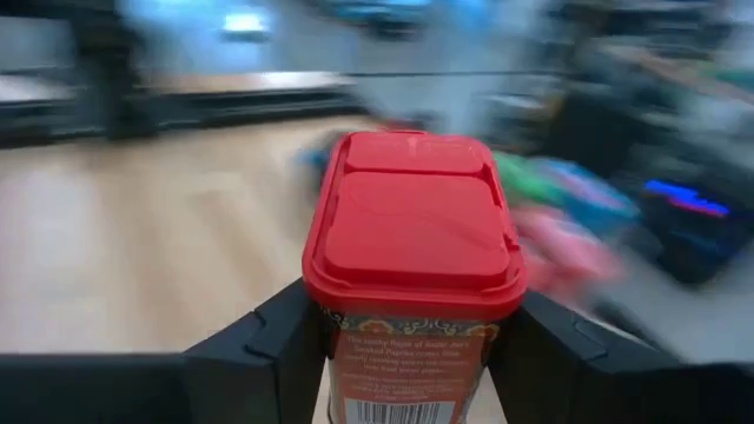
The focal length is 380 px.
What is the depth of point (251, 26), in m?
3.277
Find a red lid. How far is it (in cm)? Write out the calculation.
Pixel: (412, 252)
Endpoints: (313, 219), (512, 229)
Span in pixels = √((512 - 313)² + (229 - 219)²) = 199 px
True span ≈ 4.6 cm
Distance from the camera = focal length × true span / span in pixels = 380 × 4.6 / 199 = 8.8 cm
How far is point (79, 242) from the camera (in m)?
0.346
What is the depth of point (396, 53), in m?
4.001
